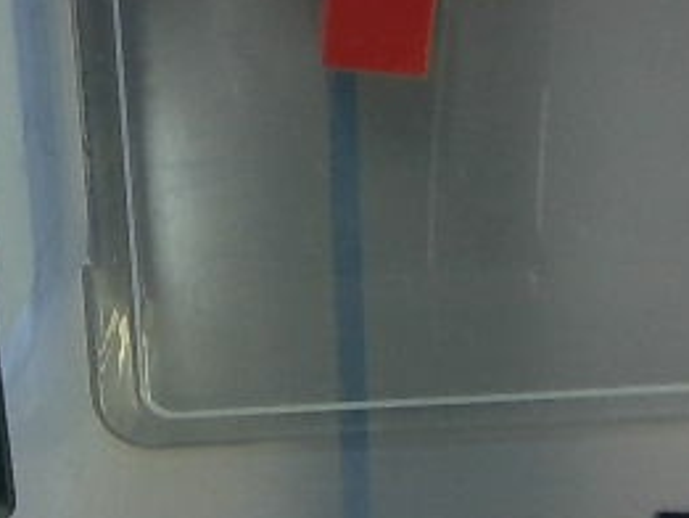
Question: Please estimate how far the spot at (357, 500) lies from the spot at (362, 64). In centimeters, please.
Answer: roughly 16.8 centimeters

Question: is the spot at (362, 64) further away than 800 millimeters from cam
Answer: no

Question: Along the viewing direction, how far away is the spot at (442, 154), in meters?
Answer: roughly 0.402 meters

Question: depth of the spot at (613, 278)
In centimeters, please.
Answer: roughly 42.3 centimeters

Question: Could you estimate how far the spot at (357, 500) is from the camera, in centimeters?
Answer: roughly 44.2 centimeters

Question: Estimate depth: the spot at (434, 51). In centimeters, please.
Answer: roughly 38.9 centimeters

